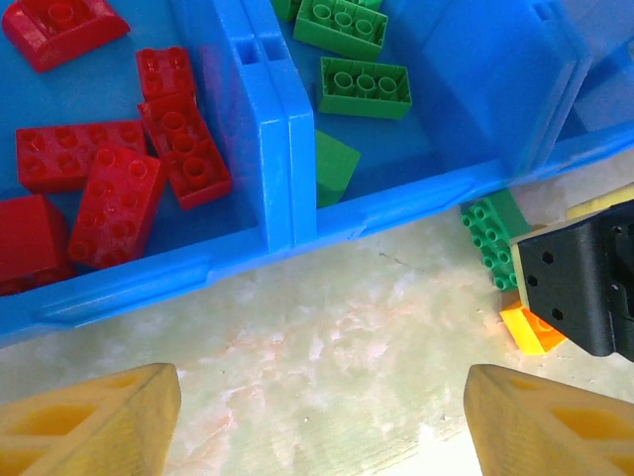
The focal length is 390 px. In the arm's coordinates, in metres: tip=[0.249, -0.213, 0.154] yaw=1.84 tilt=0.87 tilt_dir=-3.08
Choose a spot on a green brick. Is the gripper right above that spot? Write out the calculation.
Green brick: at (493, 220)
Spot straight below the gripper: (264, 366)
Gap right in the picture ≈ 0.142 m
Gap up in the picture ≈ 0.094 m
Picture right, in the arm's axes = (cos(yaw), sin(yaw)) = (cos(1.84), sin(1.84)) = (-0.266, 0.964)
Picture up, in the arm's axes = (-sin(yaw), cos(yaw)) = (-0.964, -0.266)
Move = gap right × picture right + gap up × picture up = 0.142 × (-0.266, 0.964) + 0.094 × (-0.964, -0.266) = (-0.128, 0.112) m
New position = tip + move = (0.249, -0.213) + (-0.128, 0.112) = (0.121, -0.101) m
Length of the move = √((-0.128)² + 0.112²) = 0.170 m
Lined up (within 0.02 m)? 0.170 ≥ 0.02, so no
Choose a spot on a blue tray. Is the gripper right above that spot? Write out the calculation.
Blue tray: at (505, 114)
Spot straight below the gripper: (264, 366)
Gap right in the picture ≈ 0.121 m
Gap up in the picture ≈ 0.138 m
Picture right, in the arm's axes = (cos(yaw), sin(yaw)) = (cos(1.84), sin(1.84)) = (-0.266, 0.964)
Picture up, in the arm's axes = (-sin(yaw), cos(yaw)) = (-0.964, -0.266)
Move = gap right × picture right + gap up × picture up = 0.121 × (-0.266, 0.964) + 0.138 × (-0.964, -0.266) = (-0.165, 0.080) m
New position = tip + move = (0.249, -0.213) + (-0.165, 0.080) = (0.084, -0.133) m
Length of the move = √((-0.165)² + 0.080²) = 0.183 m
Lined up (within 0.02 m)? 0.183 ≥ 0.02, so no
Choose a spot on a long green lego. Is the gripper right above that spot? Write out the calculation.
Long green lego: at (353, 88)
Spot straight below the gripper: (264, 366)
Gap right in the picture ≈ 0.048 m
Gap up in the picture ≈ 0.184 m
Picture right, in the arm's axes = (cos(yaw), sin(yaw)) = (cos(1.84), sin(1.84)) = (-0.266, 0.964)
Picture up, in the arm's axes = (-sin(yaw), cos(yaw)) = (-0.964, -0.266)
Move = gap right × picture right + gap up × picture up = 0.048 × (-0.266, 0.964) + 0.184 × (-0.964, -0.266) = (-0.190, -0.003) m
New position = tip + move = (0.249, -0.213) + (-0.190, -0.003) = (0.059, -0.216) m
Length of the move = √((-0.190)² + (-0.003)²) = 0.190 m
Lined up (within 0.02 m)? 0.190 ≥ 0.02, so no
